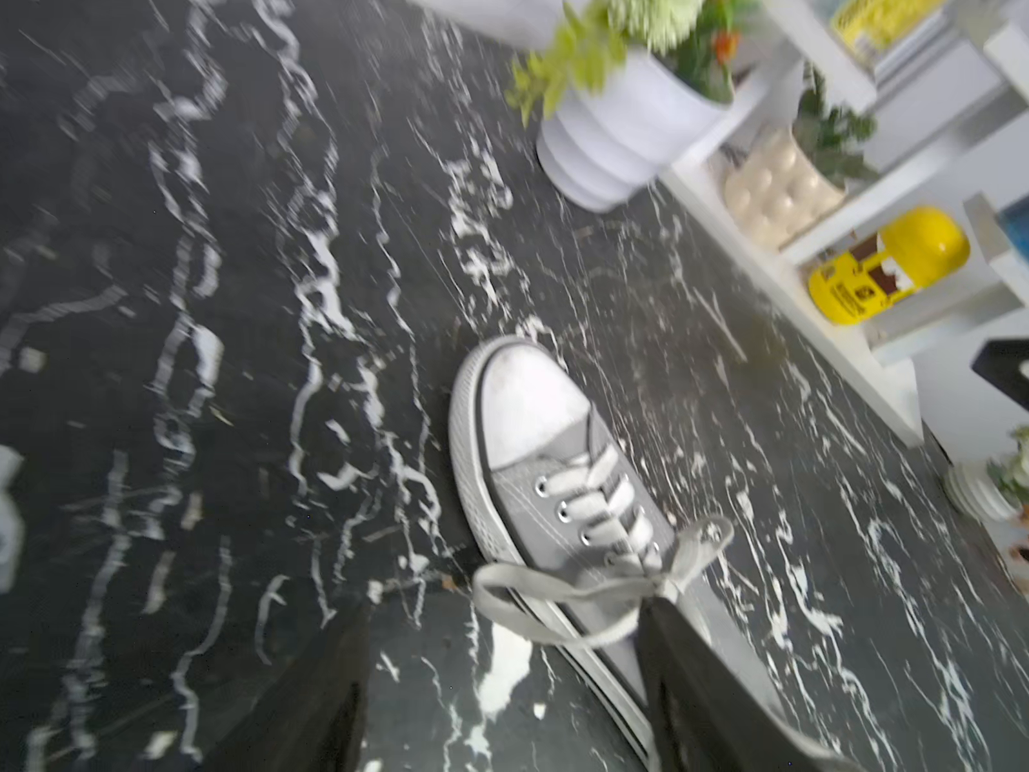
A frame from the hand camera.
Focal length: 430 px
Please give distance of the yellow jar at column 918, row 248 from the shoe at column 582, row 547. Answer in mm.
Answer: Approx. 455 millimeters
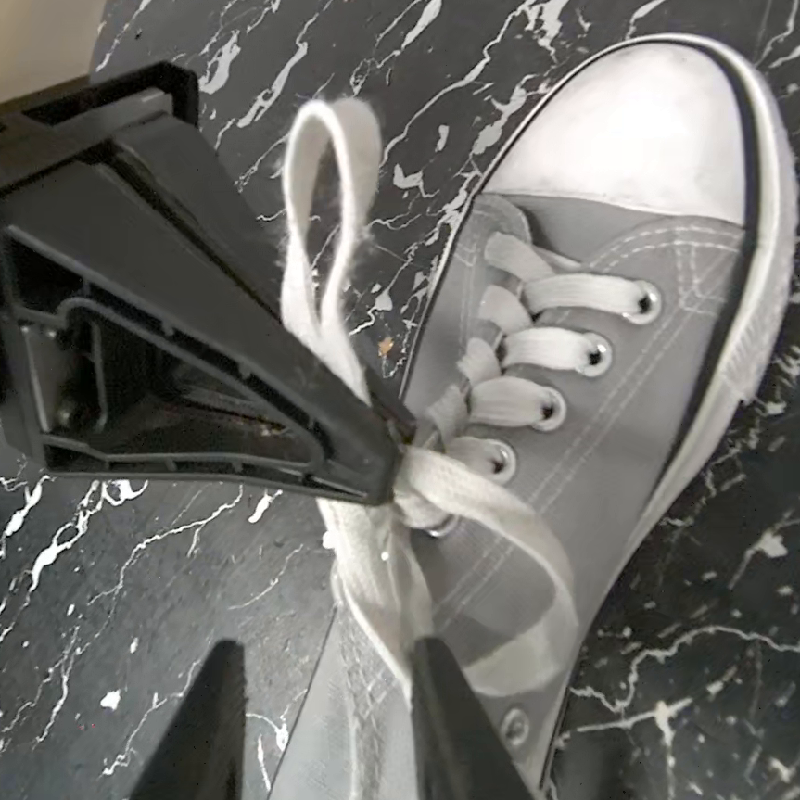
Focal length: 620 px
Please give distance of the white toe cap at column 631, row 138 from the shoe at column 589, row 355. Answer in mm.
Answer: Approx. 57 millimeters
